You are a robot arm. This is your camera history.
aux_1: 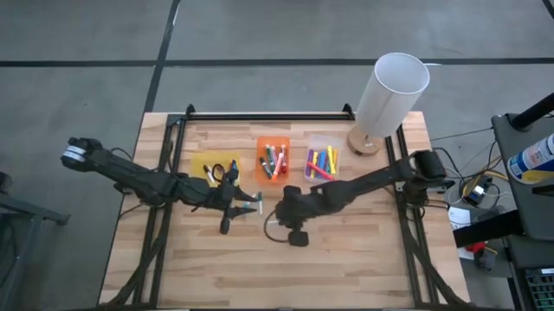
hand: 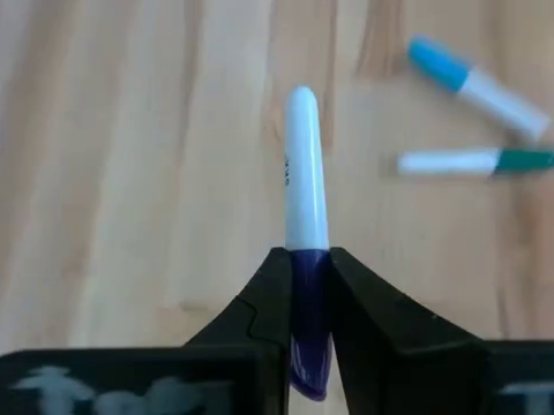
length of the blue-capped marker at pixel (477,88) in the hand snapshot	9.1 centimeters
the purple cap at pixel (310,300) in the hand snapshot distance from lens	9.4 centimeters
